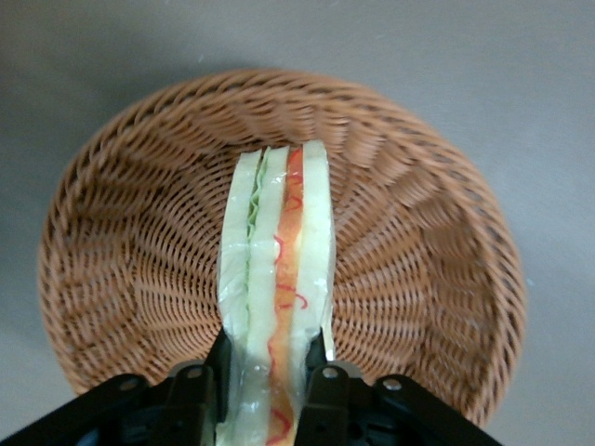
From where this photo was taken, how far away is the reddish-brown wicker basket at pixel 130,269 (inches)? It's roughly 10.4 in from the lens.
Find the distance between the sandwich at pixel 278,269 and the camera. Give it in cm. Approximately 14.3 cm.
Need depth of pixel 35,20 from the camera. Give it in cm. That's 23.2 cm.
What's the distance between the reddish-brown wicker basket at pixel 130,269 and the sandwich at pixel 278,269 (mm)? Somewhere around 169 mm.
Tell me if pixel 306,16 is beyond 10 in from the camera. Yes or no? No.
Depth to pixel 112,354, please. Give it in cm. The depth is 26.1 cm.
